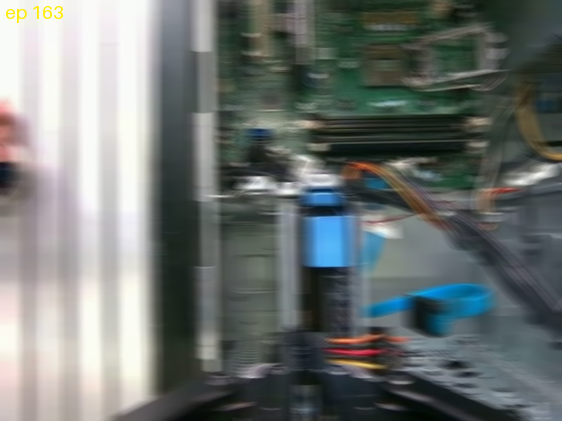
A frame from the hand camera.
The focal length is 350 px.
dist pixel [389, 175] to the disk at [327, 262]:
5.0 inches
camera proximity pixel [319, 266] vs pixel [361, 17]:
pixel [319, 266]
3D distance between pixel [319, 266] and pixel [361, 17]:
10.7 inches
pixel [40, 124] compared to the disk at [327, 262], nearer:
the disk at [327, 262]
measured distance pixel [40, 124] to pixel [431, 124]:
15.0 inches
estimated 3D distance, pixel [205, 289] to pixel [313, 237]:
2.4 inches
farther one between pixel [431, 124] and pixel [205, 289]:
pixel [431, 124]
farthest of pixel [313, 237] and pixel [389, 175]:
pixel [389, 175]
